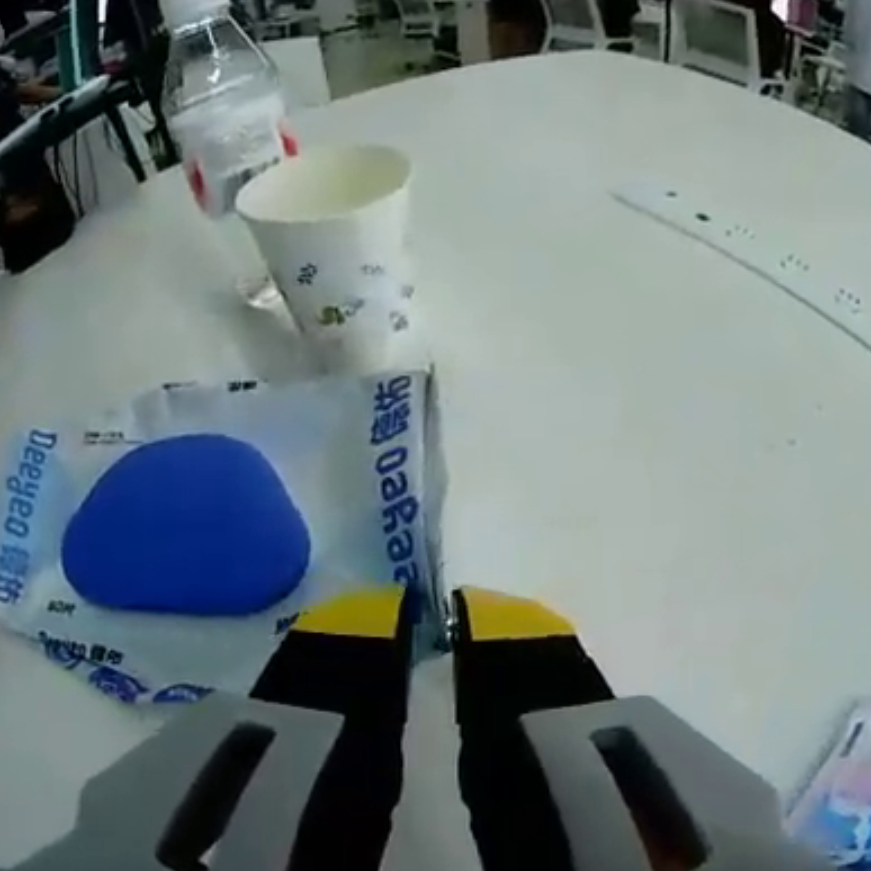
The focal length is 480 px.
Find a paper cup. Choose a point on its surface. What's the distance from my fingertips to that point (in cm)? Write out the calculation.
Where the fingertips would meet: pixel (464, 572), depth ≈ 12.8 cm
Paper cup: pixel (343, 248), depth ≈ 15.5 cm
Ahead = object depth - fingertip depth = 15.5 - 12.8 = 2.7 cm
Right of the fingertips ≈ -3.9 cm
Down from the fingertips ≈ -9.9 cm
Distance = √(ahead² + right² + down²) = √(2.7² + (-3.9)² + (-9.9)²) = 11.0 cm
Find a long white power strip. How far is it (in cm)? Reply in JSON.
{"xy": [737, 241], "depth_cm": 24.7}
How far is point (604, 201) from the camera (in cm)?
28.9
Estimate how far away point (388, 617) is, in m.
0.093
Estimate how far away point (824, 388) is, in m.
0.165
